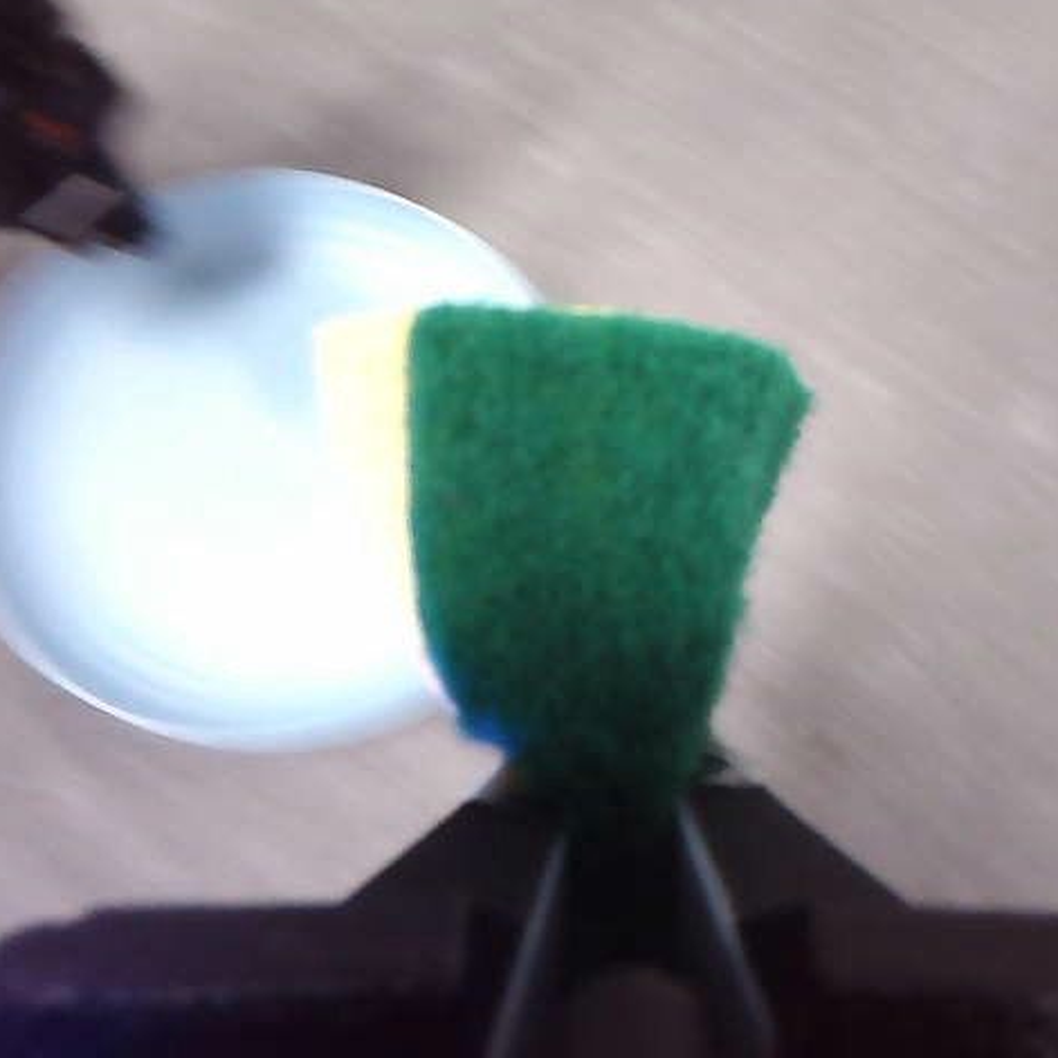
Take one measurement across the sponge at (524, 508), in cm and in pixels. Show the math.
Physical size ≈ 4.2 cm
Edge pixels: (461, 722), (582, 313)
Size in the image = √((582 − 461)² + (722 − 313)²) = 427 px
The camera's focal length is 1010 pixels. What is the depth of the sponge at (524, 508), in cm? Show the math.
Depth = focal length × physical size ÷ size in the image = 1010 × 4.2 ÷ 427 = 9.9 cm
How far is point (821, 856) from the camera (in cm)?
8.9
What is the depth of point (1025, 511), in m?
0.43
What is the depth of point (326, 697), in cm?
33.0
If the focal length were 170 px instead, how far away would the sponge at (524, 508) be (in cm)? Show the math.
Depth = focal length × physical size ÷ size in the image = 170 × 4.2 ÷ 427 = 1.7 cm
